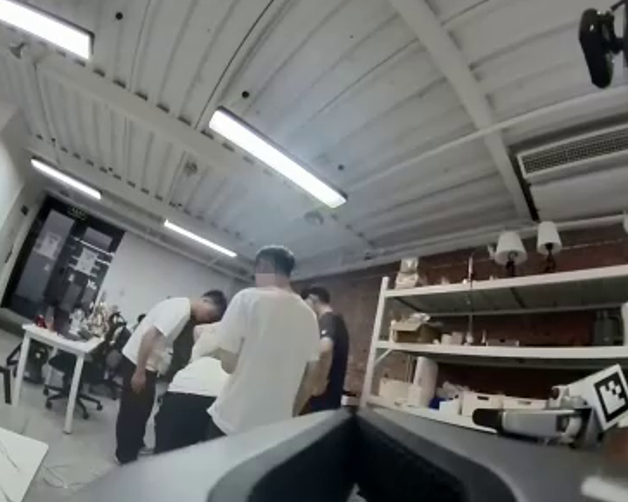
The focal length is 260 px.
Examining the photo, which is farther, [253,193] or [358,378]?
[253,193]

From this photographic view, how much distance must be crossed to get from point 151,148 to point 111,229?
9.008 ft

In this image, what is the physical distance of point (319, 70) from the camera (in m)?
1.617

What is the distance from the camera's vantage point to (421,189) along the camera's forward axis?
235.7 cm

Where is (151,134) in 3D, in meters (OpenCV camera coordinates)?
(-1.776, -1.293, 2.584)

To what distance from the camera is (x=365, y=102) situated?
1.749 m

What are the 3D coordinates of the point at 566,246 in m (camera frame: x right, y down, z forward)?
(2.074, -0.097, 1.599)

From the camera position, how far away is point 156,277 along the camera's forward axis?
4812mm

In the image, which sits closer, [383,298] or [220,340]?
[220,340]

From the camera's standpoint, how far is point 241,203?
352.8cm

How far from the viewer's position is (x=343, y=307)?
11.628 feet

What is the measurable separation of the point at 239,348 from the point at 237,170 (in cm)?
211.7

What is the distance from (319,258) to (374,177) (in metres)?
2.560

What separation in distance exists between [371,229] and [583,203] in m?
2.292

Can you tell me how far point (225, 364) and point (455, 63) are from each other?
6.094 feet

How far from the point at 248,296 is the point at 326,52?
1.556m

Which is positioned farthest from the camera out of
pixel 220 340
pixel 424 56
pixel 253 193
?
pixel 253 193

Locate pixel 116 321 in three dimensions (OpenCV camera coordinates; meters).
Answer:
(-2.224, 0.719, 2.540)

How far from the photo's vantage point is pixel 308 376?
43.83 inches

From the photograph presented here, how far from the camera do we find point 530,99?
1.241 m

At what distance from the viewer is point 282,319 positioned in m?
1.035

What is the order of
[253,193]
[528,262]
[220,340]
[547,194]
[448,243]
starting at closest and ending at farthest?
[220,340] → [547,194] → [528,262] → [448,243] → [253,193]
